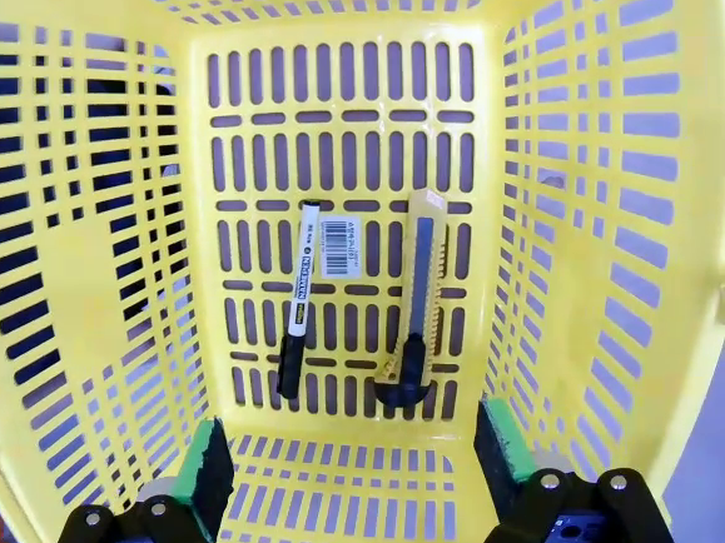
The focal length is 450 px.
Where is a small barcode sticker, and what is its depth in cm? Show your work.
Pixel: (339, 232)
Endpoints: (340, 217), (340, 278)
Size in pixels = 278 - 217 = 61 px
Real size ~ 4.0 cm
Depth = focal length * real size / size in pixels = 450 * 4.0 / 61 = 29.5 cm
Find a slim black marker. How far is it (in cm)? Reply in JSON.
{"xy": [292, 350], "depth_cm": 30.4}
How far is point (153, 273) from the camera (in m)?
0.26
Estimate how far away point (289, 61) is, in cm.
25.4
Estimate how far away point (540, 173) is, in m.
0.20
